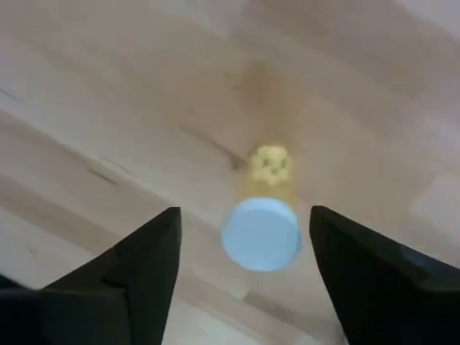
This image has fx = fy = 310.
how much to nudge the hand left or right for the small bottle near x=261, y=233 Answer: 0.1 centimetres to the right
